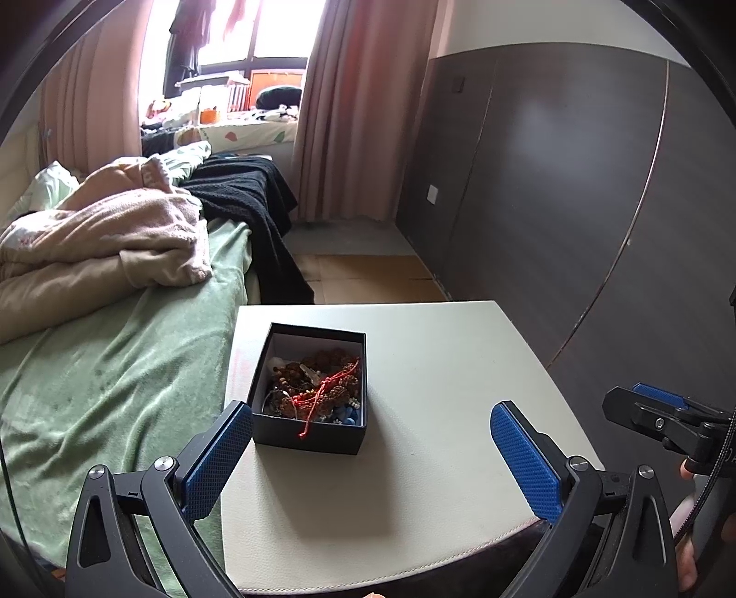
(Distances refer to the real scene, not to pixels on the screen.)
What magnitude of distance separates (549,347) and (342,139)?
4.700 feet

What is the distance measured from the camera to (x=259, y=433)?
8.97 inches

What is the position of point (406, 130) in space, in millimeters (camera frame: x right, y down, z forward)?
(212, -1105, 1378)

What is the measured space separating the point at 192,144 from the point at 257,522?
5.148 ft

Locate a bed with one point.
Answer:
(115, 359)

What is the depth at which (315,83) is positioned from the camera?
106.6 centimetres

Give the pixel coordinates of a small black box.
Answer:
(310, 436)

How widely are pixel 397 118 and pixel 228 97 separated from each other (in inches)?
56.75

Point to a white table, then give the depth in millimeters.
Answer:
[437,395], 327 millimeters

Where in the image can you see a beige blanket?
(101, 243)

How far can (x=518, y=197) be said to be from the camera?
79.5 centimetres

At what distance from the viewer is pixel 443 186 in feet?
4.056

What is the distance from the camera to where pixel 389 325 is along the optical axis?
410 mm

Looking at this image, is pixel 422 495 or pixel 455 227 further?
pixel 455 227

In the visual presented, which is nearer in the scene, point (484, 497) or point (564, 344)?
point (484, 497)

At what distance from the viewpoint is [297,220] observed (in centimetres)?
160.0

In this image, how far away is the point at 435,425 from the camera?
295 millimetres

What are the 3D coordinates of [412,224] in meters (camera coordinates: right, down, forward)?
(0.253, -0.572, 1.611)

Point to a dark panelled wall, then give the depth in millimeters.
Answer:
[574, 183], 565 millimeters

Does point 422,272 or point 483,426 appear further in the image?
point 422,272

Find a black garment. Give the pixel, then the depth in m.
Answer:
(248, 197), 0.676 m

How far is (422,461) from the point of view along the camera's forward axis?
0.849ft

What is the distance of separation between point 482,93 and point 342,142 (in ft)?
2.679
